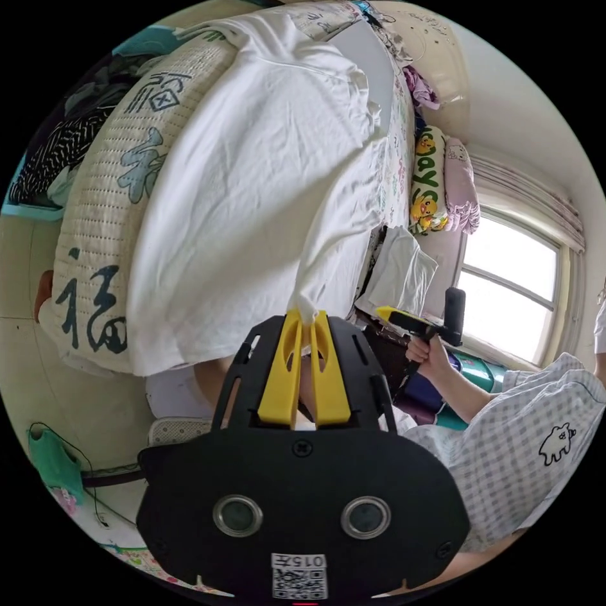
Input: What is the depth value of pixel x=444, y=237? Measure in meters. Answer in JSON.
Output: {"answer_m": 1.53}
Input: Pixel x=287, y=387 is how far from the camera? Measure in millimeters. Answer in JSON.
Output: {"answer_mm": 71}
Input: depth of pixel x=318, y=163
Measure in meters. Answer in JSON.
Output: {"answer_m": 0.28}
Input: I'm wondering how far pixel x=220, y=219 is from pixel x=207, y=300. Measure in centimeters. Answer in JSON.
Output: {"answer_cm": 10}
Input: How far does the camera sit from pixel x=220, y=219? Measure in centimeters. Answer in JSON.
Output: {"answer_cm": 19}
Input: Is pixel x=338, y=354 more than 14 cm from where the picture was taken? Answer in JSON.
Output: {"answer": false}
